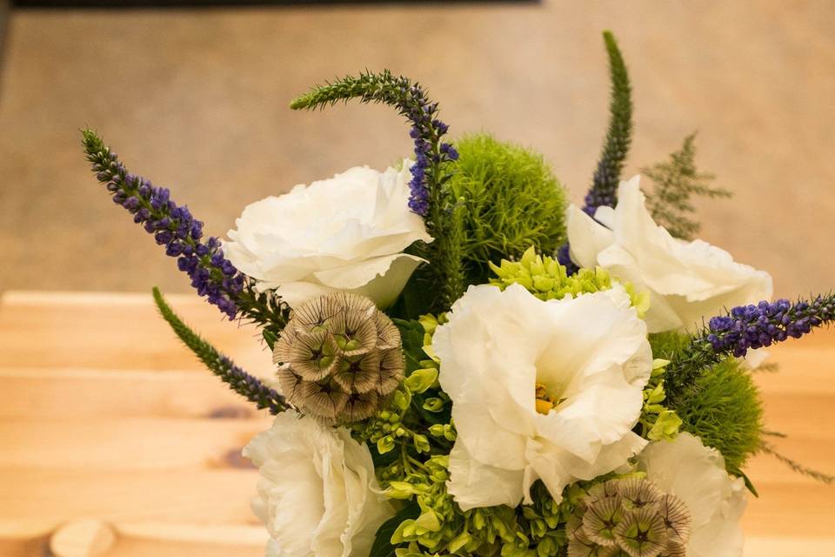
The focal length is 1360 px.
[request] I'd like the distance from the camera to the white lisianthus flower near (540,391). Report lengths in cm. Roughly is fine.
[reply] 46
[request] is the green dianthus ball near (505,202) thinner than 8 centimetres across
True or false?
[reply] True.
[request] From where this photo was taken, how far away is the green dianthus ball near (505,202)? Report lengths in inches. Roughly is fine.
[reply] 20
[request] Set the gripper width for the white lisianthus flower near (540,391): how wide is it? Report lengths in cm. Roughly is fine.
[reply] 7
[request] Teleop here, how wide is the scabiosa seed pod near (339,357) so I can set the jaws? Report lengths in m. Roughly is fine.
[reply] 0.04
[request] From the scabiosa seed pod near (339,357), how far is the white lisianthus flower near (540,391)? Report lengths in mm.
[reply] 76
